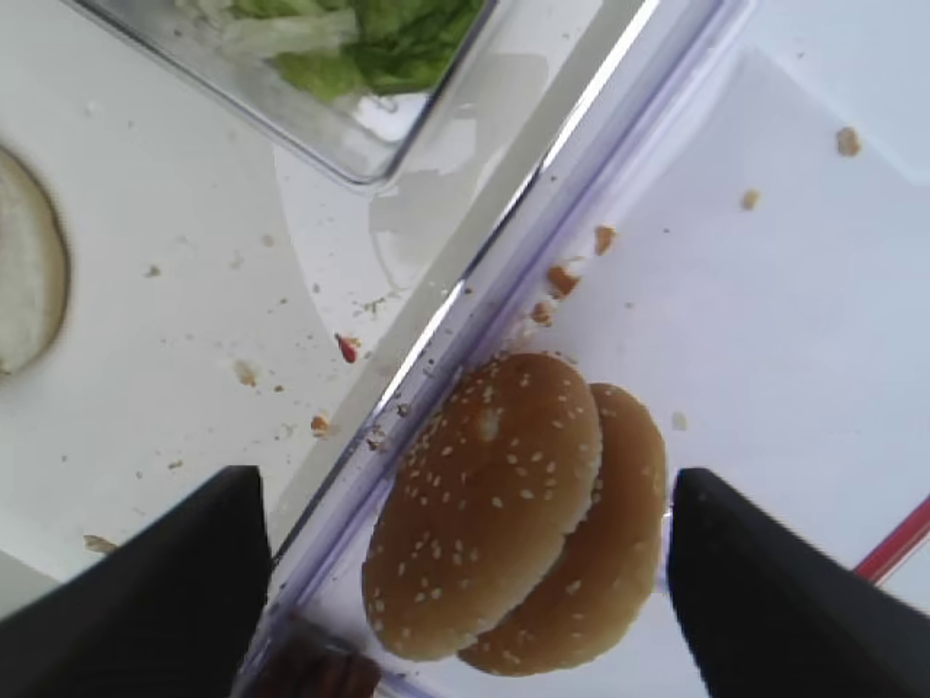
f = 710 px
Q1. Along the gripper's pointing direction, how far is the fingertip plane from the sesame buns @ (516, 511) in m? Just the number.
A1. 0.034

Q2. Is the sesame buns @ (516, 511) leftwards compared to the claw?
A2. No

